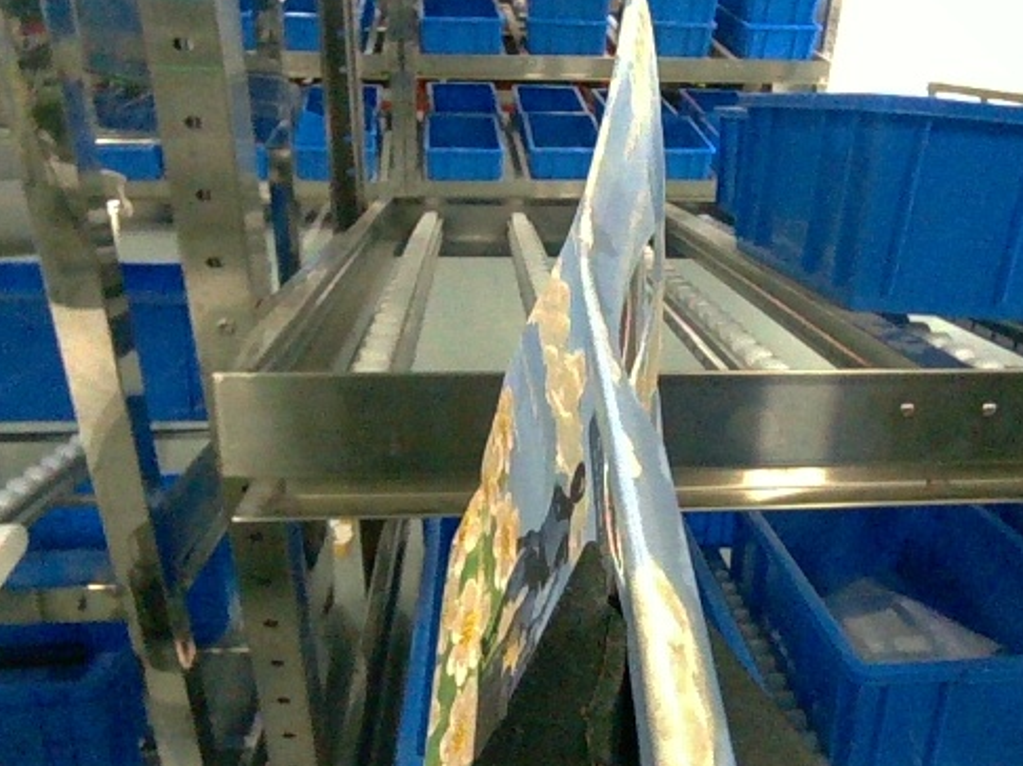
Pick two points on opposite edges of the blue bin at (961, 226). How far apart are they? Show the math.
Real span ~ 17.1 cm
Edges: (956, 315), (969, 105)
Span in pixels = sqrt((969 - 956)**2 + (315 - 105)**2) = 210 px
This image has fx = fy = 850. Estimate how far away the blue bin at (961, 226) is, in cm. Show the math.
Depth = focal length * real span / span in pixels = 850 * 17.1 / 210 = 69.2 cm
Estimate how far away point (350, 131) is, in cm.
118.6
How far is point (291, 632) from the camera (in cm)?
80.7
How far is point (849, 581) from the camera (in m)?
1.340
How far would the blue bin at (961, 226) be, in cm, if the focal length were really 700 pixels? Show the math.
Depth = focal length * real span / span in pixels = 700 * 17.1 / 210 = 57.0 cm
